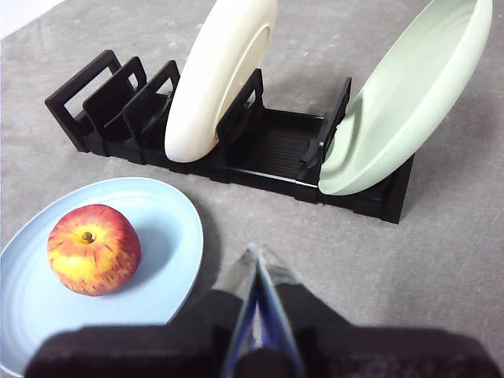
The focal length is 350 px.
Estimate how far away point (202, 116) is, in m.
0.292
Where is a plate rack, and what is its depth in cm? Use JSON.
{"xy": [268, 153], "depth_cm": 41.3}
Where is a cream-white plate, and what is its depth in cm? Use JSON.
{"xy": [216, 78], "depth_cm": 27.5}
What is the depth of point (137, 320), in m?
0.300
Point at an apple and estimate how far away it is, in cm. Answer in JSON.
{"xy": [93, 250], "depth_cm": 28.1}
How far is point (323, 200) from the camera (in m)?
0.356
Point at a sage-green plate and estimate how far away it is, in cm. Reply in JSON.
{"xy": [405, 94], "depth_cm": 33.3}
